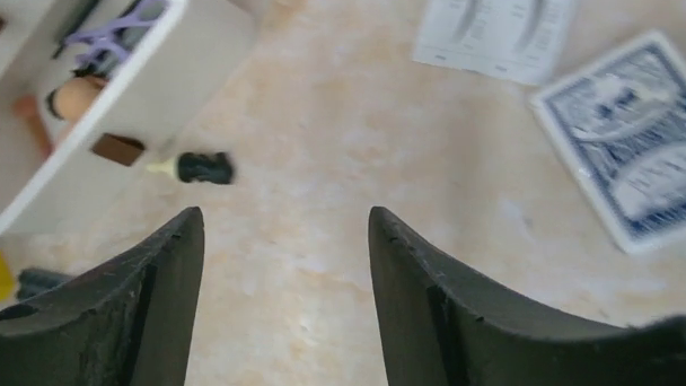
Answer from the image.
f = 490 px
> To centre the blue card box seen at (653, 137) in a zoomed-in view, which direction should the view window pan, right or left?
right
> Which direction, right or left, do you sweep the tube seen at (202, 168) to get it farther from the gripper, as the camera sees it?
left
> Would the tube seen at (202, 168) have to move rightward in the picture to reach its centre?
yes
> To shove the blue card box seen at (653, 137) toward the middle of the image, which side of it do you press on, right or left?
right
